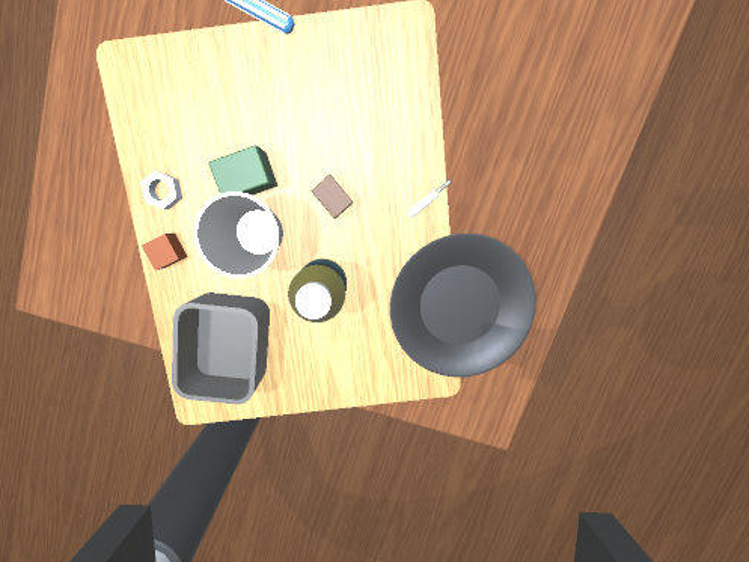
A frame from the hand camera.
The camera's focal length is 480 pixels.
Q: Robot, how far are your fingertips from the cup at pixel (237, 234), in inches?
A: I'd put it at 17.0 in.
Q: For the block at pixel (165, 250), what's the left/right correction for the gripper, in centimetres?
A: Close to 20.1 cm to the left.
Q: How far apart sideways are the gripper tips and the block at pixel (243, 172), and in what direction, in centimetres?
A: Something like 11.2 cm to the left.
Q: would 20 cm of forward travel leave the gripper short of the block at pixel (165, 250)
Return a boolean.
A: True
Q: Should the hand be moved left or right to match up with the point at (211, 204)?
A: Left, judging by the image.
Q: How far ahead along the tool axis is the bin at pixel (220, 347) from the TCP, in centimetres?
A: The bin at pixel (220, 347) is 40.6 cm ahead.
